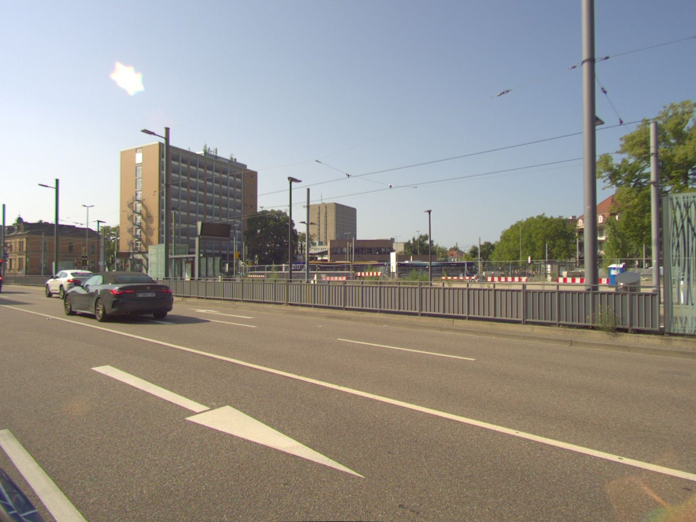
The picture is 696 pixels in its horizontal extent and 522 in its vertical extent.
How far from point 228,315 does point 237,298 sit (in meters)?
2.74

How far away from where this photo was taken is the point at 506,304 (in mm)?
10537

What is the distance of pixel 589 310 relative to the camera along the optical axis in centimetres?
935

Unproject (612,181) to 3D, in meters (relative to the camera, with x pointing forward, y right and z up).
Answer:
(54.60, 32.75, 9.59)

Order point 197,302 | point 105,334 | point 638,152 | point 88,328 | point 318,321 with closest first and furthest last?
1. point 105,334
2. point 88,328
3. point 318,321
4. point 197,302
5. point 638,152

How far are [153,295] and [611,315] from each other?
1081 cm

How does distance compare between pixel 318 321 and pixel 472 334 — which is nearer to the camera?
pixel 472 334

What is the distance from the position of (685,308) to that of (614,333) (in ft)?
4.14

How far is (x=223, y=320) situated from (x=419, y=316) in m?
5.87

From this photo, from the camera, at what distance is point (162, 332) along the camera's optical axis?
32.7 feet

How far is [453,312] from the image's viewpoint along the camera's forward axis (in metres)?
11.5

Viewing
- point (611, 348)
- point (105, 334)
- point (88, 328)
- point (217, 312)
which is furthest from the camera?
point (217, 312)

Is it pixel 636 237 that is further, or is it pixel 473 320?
pixel 636 237

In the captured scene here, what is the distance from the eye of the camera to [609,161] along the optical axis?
184 feet

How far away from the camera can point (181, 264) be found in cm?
4295

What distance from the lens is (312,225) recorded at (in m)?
30.9

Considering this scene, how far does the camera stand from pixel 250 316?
14674 mm

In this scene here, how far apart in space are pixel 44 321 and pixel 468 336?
39.1 feet

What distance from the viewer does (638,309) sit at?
8.80m

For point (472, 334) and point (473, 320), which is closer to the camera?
point (472, 334)

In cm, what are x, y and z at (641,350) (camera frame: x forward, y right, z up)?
(822, 546, -162)

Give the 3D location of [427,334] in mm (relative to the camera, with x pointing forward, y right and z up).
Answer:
(10694, 1943, -1744)

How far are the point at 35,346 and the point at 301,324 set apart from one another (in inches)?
243
